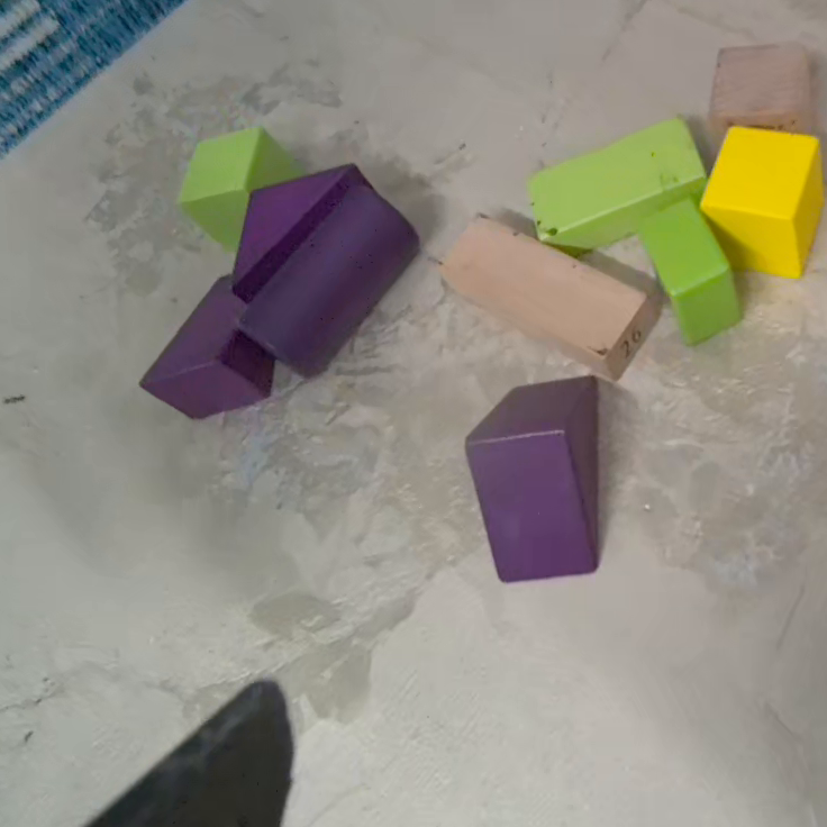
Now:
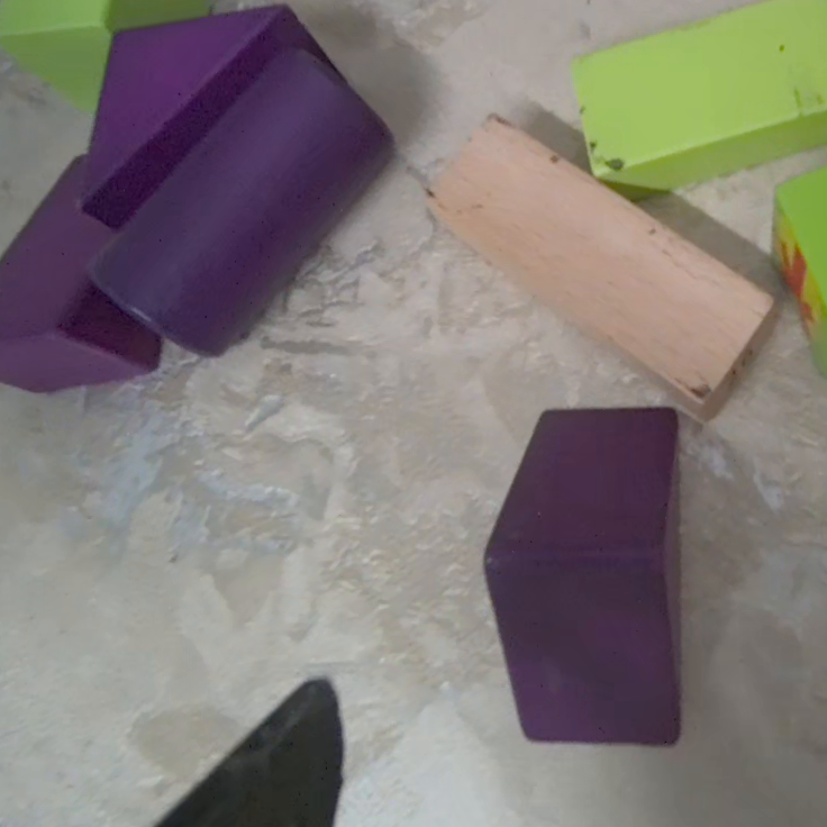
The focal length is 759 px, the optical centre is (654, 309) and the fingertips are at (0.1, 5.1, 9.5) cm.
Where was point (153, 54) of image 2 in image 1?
[275, 200]
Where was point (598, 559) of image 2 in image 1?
[535, 437]
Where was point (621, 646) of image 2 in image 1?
[555, 499]
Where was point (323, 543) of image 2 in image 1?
[374, 485]
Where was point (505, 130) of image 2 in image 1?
[486, 221]
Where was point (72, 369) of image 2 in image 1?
[220, 392]
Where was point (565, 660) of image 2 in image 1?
[520, 514]
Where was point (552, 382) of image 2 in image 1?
[518, 371]
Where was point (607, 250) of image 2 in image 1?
[547, 280]
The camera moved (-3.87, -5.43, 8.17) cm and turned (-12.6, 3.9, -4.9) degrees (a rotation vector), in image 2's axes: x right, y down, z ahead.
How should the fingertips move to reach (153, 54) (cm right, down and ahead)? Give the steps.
Same point in image 1: (275, 200)
Lens distortion: small
Without the rotation = (275, 200) rotated by (12.6, -3.9, 4.9) degrees = (200, -26)
Shift in y = -26 - 54 = -80 px
Pixels from centre = -26 - 309 = -335 px
Depth = (focal length × move down - pixels from centre × move ahead) / shift = (759 × (-5.43) - (-335) × 8.17) / (-80) = (-4121.37 - (-2736.95)) / (-80) = -1384.42 / (-80) = 17.3 cm
Right of the camera ≈ -11.5 cm
Down from the camera ≈ -5.4 cm
Offset = (right, down, depth) - fingertips = (-11.5, -5.4, 17.3) - (0.1, 5.1, 9.5) = (-11.6, -10.5, 7.8) cm
Between the fingers? no
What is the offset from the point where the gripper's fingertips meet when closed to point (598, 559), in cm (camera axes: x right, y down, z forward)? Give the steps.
Same point in image 1: (535, 437)
Lens distortion: small
Without the rotation = (535, 437) rotated by (12.6, -3.9, 4.9) degrees = (479, 257)
Shift in y = 257 - 559 = -302 px
Pixels from centre = 257 - 309 = -52 px
Depth = (focal length × move down - pixels from centre × move ahead) / shift = (759 × (-5.43) - (-52) × 8.17) / (-302) = (-4121.37 - (-424.84)) / (-302) = -3696.53 / (-302) = 12.2 cm
Right of the camera ≈ -0.9 cm
Down from the camera ≈ 3.8 cm
Offset = (right, down, depth) - fingertips = (-0.9, 3.8, 12.2) - (0.1, 5.1, 9.5) = (-1.0, -1.3, 2.7) cm
Between the fingers? no
